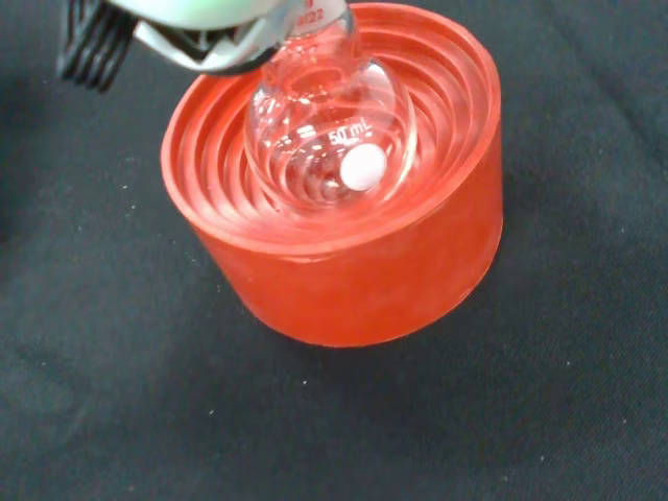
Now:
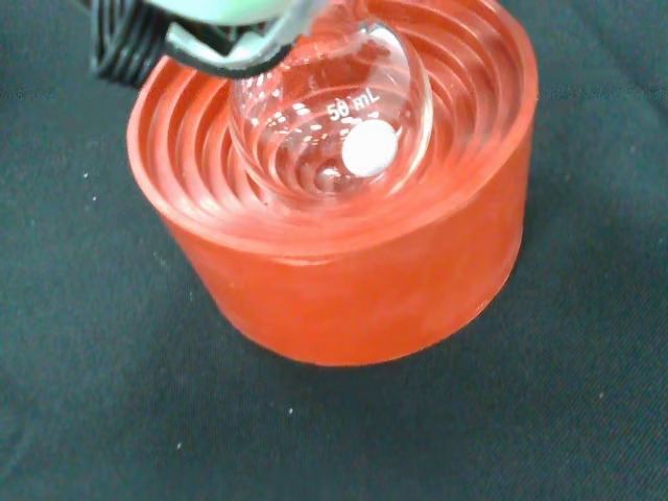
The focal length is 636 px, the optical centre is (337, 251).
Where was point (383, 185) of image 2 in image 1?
[376, 193]
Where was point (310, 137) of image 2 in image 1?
[312, 156]
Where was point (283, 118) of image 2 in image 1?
[289, 140]
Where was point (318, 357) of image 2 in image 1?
[327, 337]
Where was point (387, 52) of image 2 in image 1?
[376, 79]
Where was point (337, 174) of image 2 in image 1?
[337, 185]
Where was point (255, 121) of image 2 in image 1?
[267, 143]
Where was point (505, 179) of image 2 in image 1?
[474, 182]
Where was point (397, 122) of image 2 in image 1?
[385, 137]
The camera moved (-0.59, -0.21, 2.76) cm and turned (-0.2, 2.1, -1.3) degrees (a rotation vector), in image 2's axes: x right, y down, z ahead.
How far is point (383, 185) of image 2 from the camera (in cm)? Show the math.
In image 1: (376, 193)
Lens distortion: small
With the camera's turn undone = (376, 193) rotated by (0.2, -2.1, 1.3) degrees = (354, 191)
Shift in x = 354 − 383 = -29 px
Pixels from centre = 354 − 337 = 17 px
Depth = (focal length × move right − pixels from centre × move ahead) / shift = (636 × (-0.59) − 17 × 2.76) / (-29) = (-375.24 − 46.92) / (-29) = -422.16 / (-29) = 14.6 cm
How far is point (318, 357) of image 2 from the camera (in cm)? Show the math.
In image 1: (327, 337)
Lens distortion: small
With the camera's turn undone = (327, 337) rotated by (0.2, -2.1, 1.3) degrees = (302, 334)
Shift in y = 334 − 357 = -23 px
Pixels from centre = 334 − 251 = 83 px
Depth = (focal length × move down − pixels from centre × move ahead) / shift = (636 × (-0.21) − 83 × 2.76) / (-23) = (-133.56 − 229.08) / (-23) = -362.64 / (-23) = 15.8 cm
